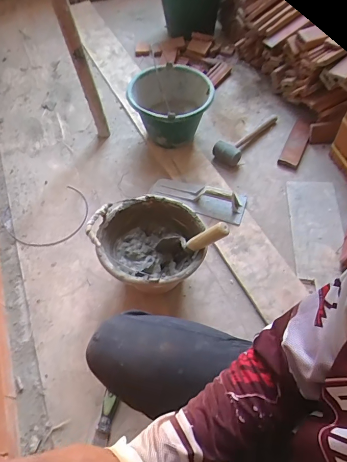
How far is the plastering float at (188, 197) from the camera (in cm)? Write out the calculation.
Opposite edges: (154, 184), (244, 212)
True size ≈ 28.9 cm
Size in pixels = √((244 − 154)² + (212 − 184)²) = 94 px
Focal length ≈ 340 px
Distance = focal length × true size / size in pixels = 340 × 28.9 / 94 = 104.5 cm
